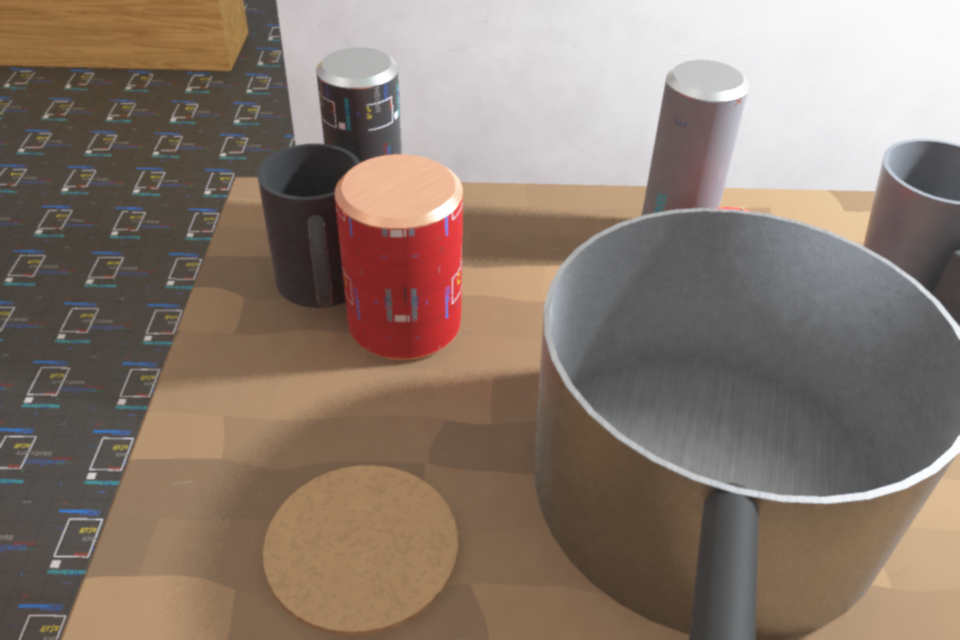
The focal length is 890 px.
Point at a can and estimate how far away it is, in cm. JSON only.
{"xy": [401, 254], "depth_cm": 50.1}
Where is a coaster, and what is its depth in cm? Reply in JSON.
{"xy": [360, 550], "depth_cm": 45.3}
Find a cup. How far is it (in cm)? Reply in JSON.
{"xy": [914, 214], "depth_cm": 55.9}
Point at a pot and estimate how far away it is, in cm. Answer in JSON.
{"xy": [744, 401], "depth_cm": 53.7}
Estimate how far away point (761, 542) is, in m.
0.367
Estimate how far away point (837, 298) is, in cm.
49.4
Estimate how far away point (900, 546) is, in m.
0.468
